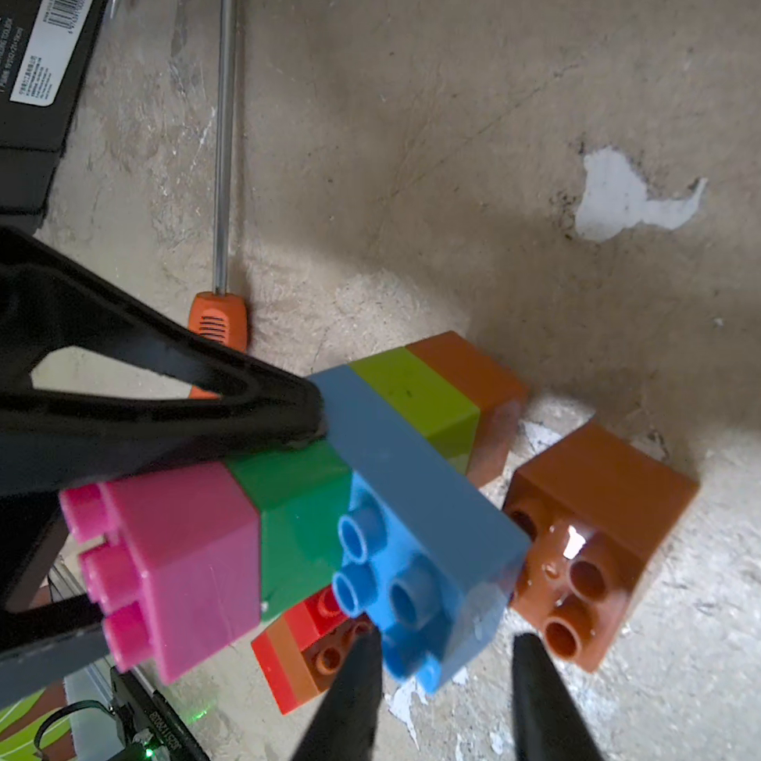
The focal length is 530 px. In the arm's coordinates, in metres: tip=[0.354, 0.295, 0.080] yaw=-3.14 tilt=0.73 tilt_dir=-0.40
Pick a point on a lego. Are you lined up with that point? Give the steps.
Lego: pixel (597, 501)
Where the gripper would land if it went straight down: (445, 664)
Offset right in the picture ≈ 0.011 m
Offset up in the picture ≈ 0.020 m
Picture right, in the arm's axes = (cos(yaw), sin(yaw)) = (cos(-3.14), sin(-3.14)) = (-1.000, -0.002)
Picture up, in the arm's axes = (-sin(yaw), cos(yaw)) = (0.002, -1.000)
Move = offset right × picture right + offset up × picture up = 0.011 × (-1.000, -0.002) + 0.020 × (0.002, -1.000) = (-0.011, -0.020) m
Target = tip + move = (0.354, 0.295) + (-0.011, -0.020) = (0.343, 0.275) m
Distance to move = √((-0.011)² + (-0.020)²) = 0.023 m
Lined up (within 0.02 m)? 0.023 ≥ 0.02, so no
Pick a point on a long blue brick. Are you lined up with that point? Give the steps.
Long blue brick: pixel (436, 551)
Where the gripper would land if it went straight down: (445, 664)
Offset right in the picture ≈ -0.004 m
Offset up in the picture ≈ 0.019 m
Picture right, in the arm's axes = (cos(yaw), sin(yaw)) = (cos(-3.14), sin(-3.14)) = (-1.000, -0.002)
Picture up, in the arm's axes = (-sin(yaw), cos(yaw)) = (0.002, -1.000)
Move = offset right × picture right + offset up × picture up = -0.004 × (-1.000, -0.002) + 0.019 × (0.002, -1.000) = (0.004, -0.019) m
Target = tip + move = (0.354, 0.295) + (0.004, -0.019) = (0.358, 0.276) m
Distance to move = √(0.004² + (-0.019)²) = 0.019 m
Lined up (within 0.02 m)? 0.019 < 0.02, so yes
